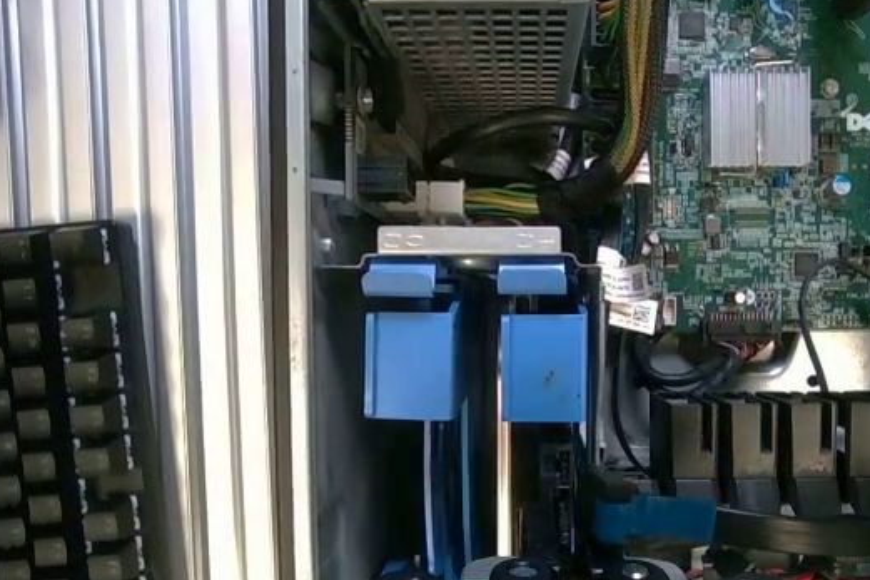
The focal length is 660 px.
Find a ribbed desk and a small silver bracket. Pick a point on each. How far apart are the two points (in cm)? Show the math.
Ribbed desk: pixel (216, 248), depth ≈ 32.4 cm
Small silver bracket: pixel (470, 239), depth ≈ 15.9 cm
Difference in the image plane ≈ 13.8 cm
Depth difference = 32.4 - 15.9 = 16.5 cm
Total distance = √(difference in the image plane² + depth difference²) = √(13.8² + 16.5²) = 21.5 cm
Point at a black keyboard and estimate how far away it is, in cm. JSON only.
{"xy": [57, 465], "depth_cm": 29.1}
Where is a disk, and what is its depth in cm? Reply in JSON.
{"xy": [545, 368], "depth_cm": 15.9}
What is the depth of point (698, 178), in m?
0.295
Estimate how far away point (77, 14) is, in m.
0.318
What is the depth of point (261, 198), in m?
0.323
